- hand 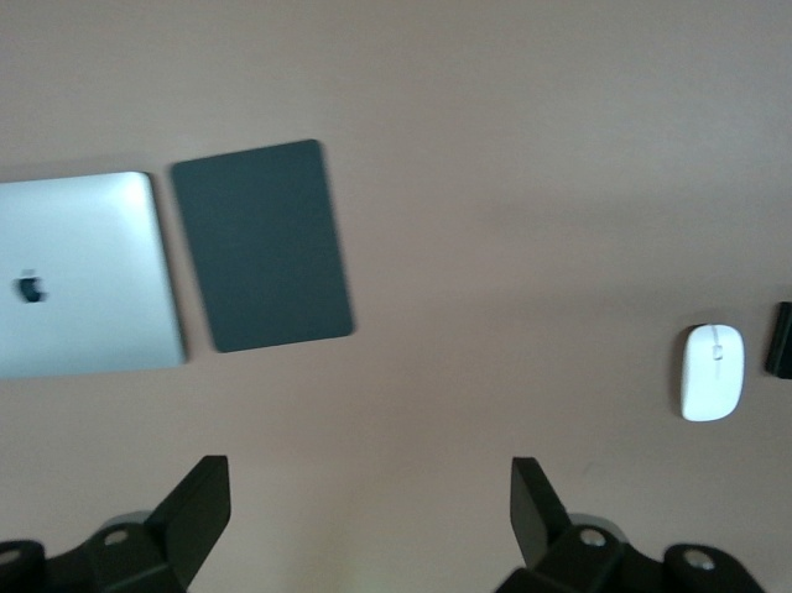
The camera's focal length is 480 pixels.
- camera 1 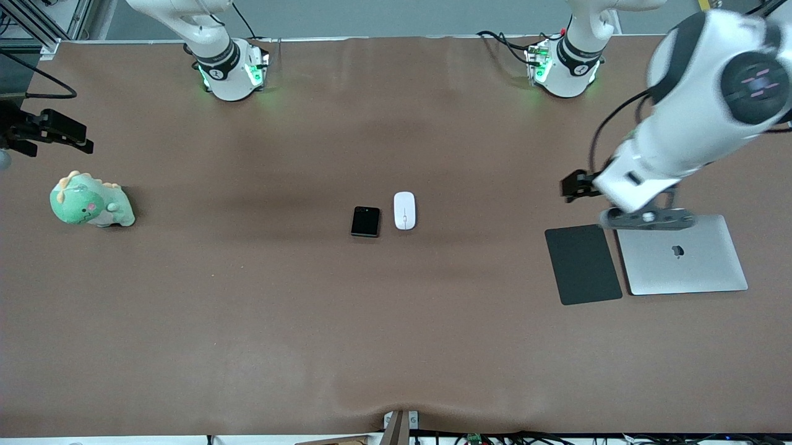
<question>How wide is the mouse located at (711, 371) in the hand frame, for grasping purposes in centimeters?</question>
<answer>6.3 cm</answer>
